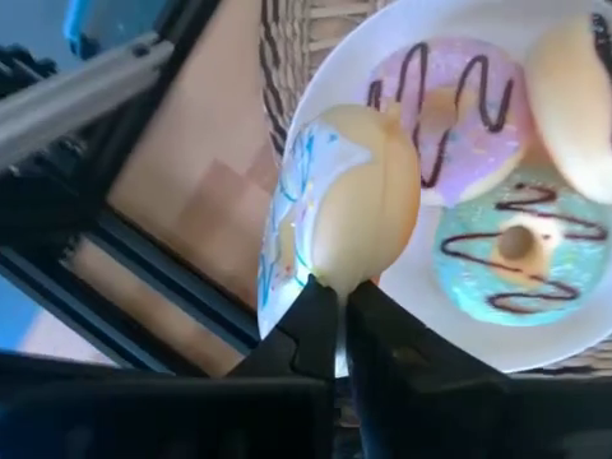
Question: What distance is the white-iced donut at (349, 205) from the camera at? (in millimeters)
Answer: roughly 95 mm

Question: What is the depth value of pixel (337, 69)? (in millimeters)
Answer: roughly 202 mm

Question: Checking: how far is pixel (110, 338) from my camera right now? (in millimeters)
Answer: roughly 259 mm

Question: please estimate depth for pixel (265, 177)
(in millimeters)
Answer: roughly 247 mm

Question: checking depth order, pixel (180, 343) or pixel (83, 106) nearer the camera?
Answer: pixel (83, 106)

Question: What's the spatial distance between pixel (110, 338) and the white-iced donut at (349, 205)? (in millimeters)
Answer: roughly 225 mm

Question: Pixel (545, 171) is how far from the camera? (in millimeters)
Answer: roughly 190 mm

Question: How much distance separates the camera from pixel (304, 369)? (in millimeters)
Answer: roughly 60 mm

